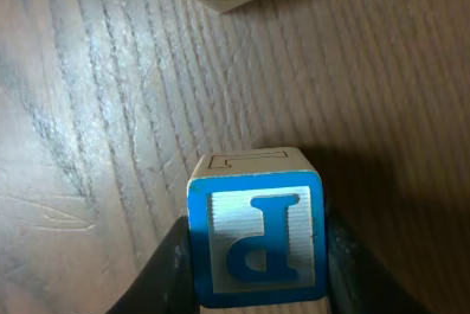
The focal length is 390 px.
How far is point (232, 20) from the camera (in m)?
0.127
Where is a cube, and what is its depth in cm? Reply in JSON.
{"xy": [255, 188], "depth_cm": 8.2}
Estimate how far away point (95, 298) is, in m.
0.144
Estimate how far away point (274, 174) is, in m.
0.082
